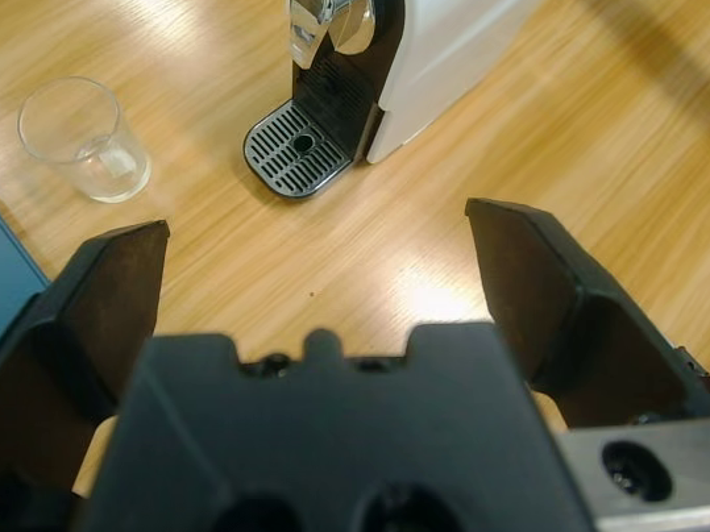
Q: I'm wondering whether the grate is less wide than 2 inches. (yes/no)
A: No.
